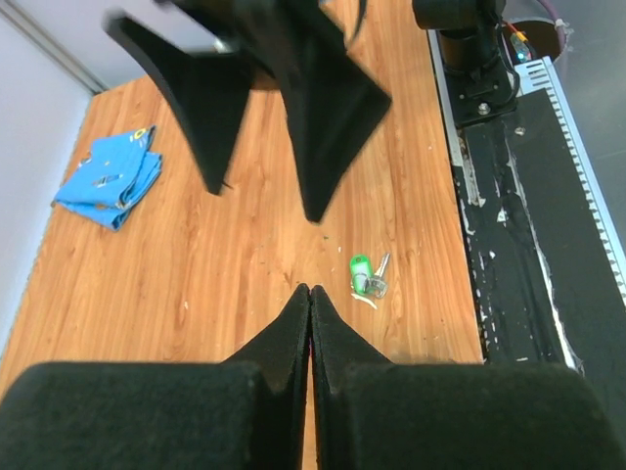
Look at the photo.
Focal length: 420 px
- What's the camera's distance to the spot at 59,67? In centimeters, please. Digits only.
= 89.0
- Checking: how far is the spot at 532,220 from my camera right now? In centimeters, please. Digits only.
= 42.1
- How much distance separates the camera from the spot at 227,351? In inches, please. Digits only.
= 19.6
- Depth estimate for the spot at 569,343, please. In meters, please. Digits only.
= 0.360
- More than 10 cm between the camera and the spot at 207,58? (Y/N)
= Y
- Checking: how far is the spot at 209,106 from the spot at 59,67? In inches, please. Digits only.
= 32.4
